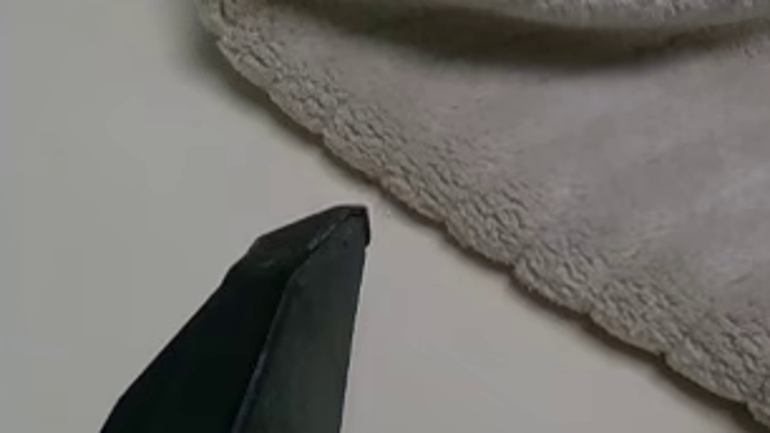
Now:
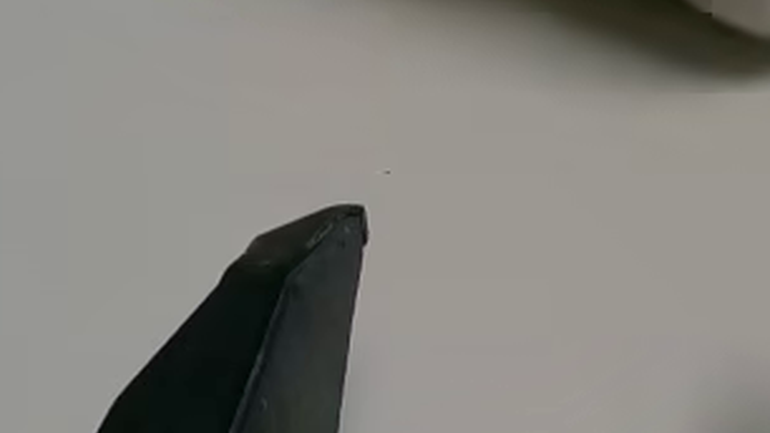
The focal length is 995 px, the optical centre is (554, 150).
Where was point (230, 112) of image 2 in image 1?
out of view
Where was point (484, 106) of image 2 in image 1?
out of view
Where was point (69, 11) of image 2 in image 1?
out of view
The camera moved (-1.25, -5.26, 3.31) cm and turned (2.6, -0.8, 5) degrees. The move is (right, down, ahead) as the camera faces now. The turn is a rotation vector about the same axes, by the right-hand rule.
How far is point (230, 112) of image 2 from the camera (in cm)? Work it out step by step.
Same point in image 1: out of view, so can't triangulate
Depth ≈ 21.2 cm
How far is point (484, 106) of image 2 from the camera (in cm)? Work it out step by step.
Same point in image 1: out of view, so can't triangulate
Depth ≈ 21.6 cm
